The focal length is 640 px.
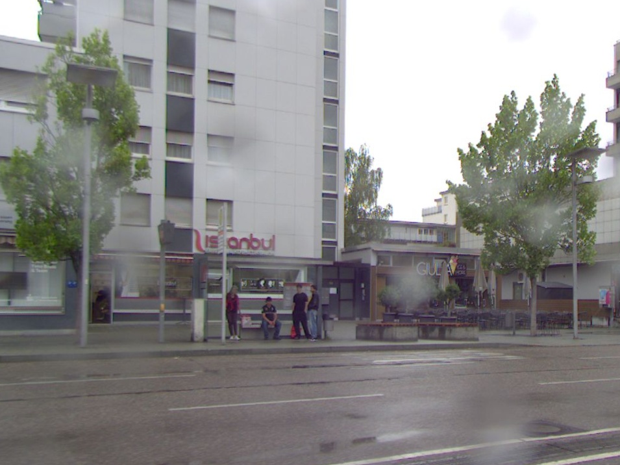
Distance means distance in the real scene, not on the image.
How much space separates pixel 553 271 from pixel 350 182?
40158mm

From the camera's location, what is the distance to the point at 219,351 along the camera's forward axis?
1457cm

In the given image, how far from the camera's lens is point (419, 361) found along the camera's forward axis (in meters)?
12.5

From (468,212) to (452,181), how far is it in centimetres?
149

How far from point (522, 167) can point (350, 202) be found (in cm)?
5617

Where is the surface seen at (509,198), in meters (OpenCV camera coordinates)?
(7.52, -1.25, 23.53)

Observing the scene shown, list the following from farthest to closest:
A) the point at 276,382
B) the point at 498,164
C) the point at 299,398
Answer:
1. the point at 498,164
2. the point at 276,382
3. the point at 299,398

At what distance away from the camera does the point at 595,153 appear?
22.6 metres

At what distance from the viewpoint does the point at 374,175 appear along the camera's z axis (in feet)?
259

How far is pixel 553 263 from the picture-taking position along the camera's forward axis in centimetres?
4038

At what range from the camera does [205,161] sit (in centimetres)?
2942

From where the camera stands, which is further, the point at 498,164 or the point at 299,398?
the point at 498,164

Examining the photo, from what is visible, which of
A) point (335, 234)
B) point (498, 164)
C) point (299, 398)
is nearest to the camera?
point (299, 398)

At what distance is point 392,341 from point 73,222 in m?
8.62

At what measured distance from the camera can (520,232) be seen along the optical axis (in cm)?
2323

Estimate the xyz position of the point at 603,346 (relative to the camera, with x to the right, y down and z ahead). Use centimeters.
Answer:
(762, 281, 1565)

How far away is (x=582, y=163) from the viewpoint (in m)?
22.8

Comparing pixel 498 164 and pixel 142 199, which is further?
pixel 142 199

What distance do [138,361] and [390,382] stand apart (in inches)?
215

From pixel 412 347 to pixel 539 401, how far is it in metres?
8.24

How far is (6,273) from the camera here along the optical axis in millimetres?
22070

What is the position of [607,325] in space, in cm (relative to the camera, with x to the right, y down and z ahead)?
(1441, 426, 2927)

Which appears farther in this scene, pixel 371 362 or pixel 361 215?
pixel 361 215
